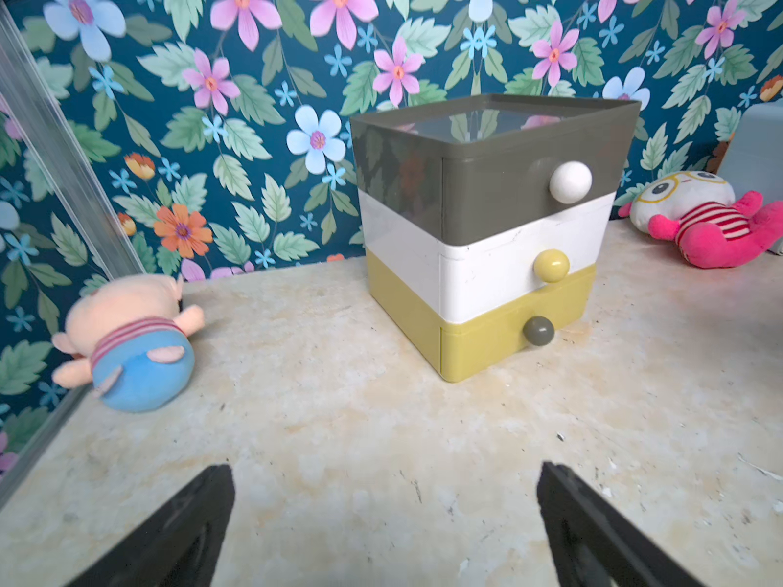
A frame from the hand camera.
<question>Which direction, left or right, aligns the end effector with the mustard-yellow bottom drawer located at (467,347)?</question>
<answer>right</answer>
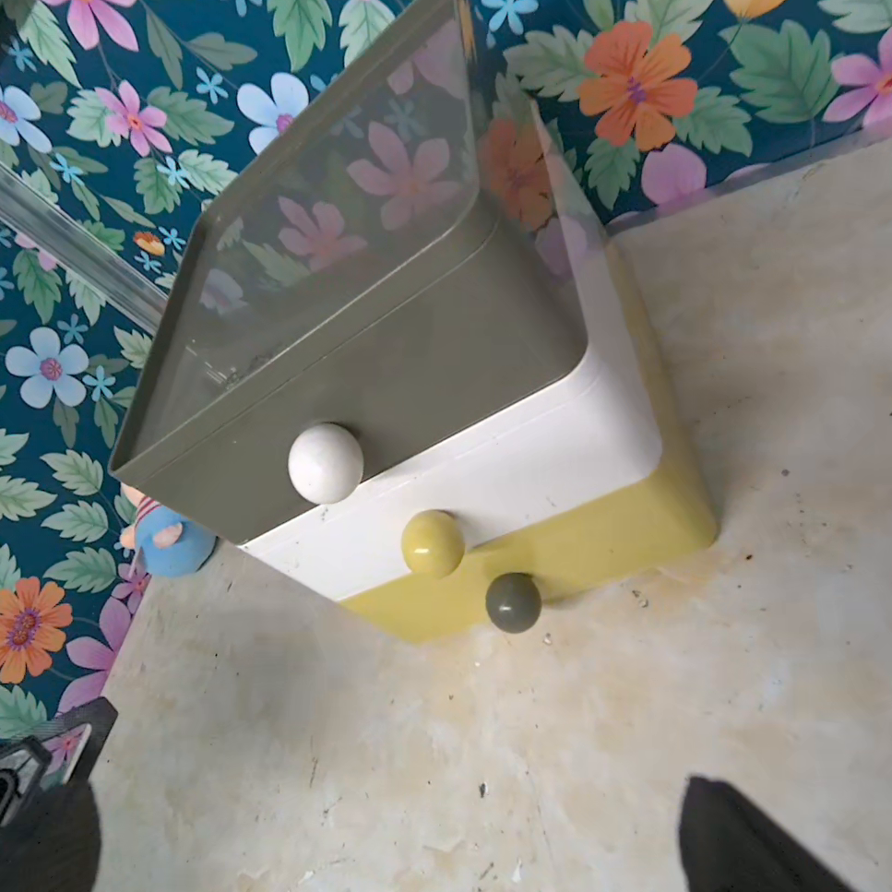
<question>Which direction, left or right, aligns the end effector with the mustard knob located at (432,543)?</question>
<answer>right</answer>
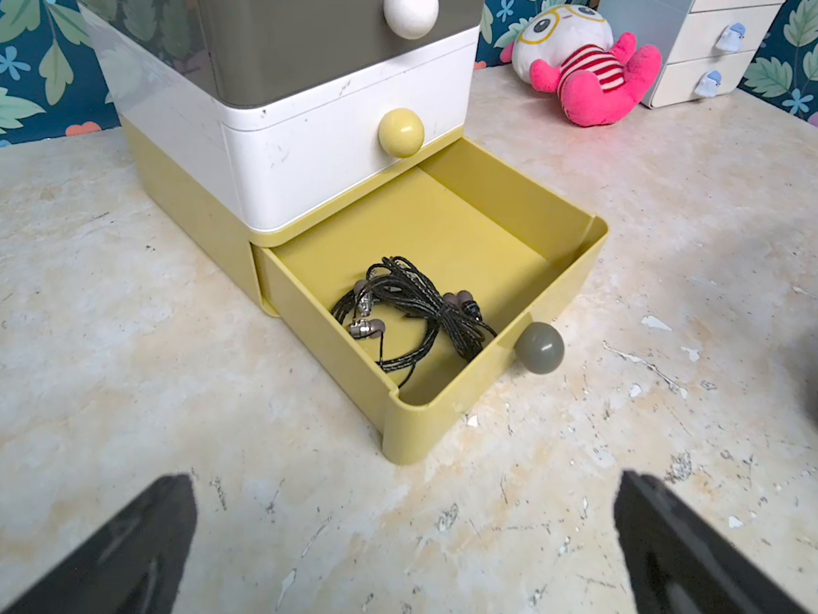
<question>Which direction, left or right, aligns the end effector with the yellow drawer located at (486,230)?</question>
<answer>right</answer>
